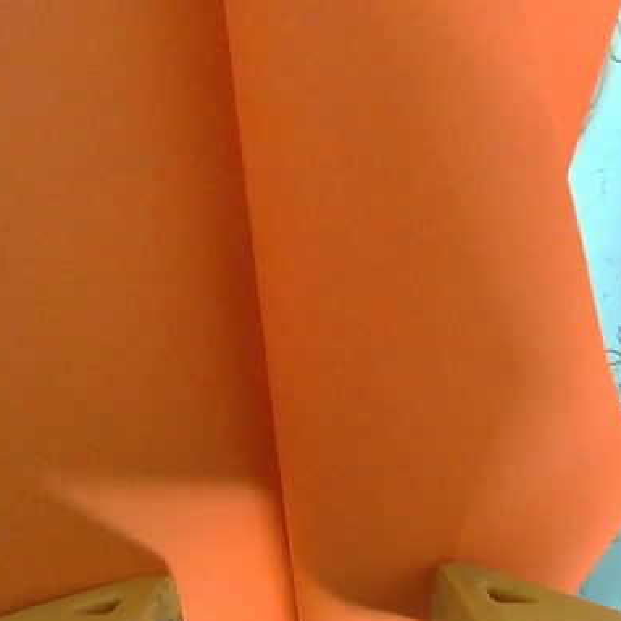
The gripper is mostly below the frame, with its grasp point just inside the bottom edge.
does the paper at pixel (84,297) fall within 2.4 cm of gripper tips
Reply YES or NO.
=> NO
